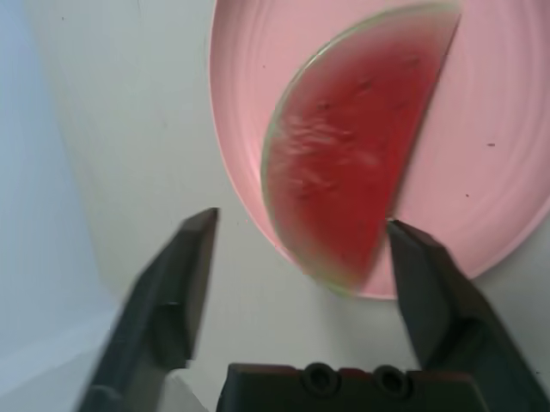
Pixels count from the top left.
Q: Compute the depth difference, the spot at <259, 15> minus the spot at <370, 30>. Measure in inches. Format: JSON
A: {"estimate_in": 1.9}
Q: Who's closer to the camera, the spot at <370, 279> or the spot at <244, 84>? Format: JSON
A: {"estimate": "spot at <370, 279>"}
Q: What is the depth value of the spot at <357, 99> (inches)? Format: JSON
A: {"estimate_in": 5.2}
Q: Is the spot at <467, 245> nearer to the point the photo was taken from than the spot at <197, 232>? Format: JSON
A: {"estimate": false}
Q: Please compute the straight-line distance between the spot at <370, 279> and the spot at <467, 245>. Measure in inches. Format: JSON
A: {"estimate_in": 1.8}
